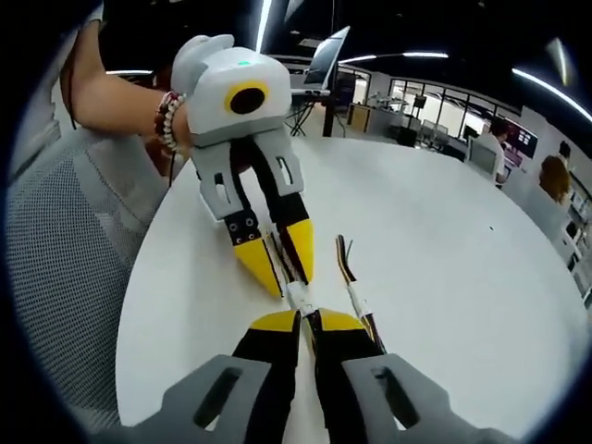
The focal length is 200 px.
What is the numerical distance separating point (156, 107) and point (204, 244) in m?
0.162

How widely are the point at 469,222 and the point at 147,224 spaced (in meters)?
0.554

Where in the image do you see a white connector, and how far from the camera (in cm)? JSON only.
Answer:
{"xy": [356, 296], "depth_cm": 15.4}

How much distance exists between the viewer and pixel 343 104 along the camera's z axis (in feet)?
16.783

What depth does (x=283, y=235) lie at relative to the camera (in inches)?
5.88

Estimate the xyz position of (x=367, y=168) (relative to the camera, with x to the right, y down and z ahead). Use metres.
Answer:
(0.142, -0.126, 0.404)

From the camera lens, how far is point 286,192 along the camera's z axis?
0.492 feet

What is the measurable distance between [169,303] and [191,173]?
278 millimetres

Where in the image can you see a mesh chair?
(55, 250)

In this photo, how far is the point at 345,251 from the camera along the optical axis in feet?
0.663

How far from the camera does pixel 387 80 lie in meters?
4.914

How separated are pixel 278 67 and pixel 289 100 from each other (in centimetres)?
3.2

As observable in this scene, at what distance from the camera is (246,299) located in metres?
0.149

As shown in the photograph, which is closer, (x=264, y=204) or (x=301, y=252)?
(x=301, y=252)

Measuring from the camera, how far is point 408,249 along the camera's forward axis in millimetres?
212

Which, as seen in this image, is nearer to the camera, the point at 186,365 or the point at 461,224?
the point at 186,365

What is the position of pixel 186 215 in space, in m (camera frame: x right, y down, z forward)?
(-0.154, -0.013, 0.225)

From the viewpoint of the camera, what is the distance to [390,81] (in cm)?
495.0
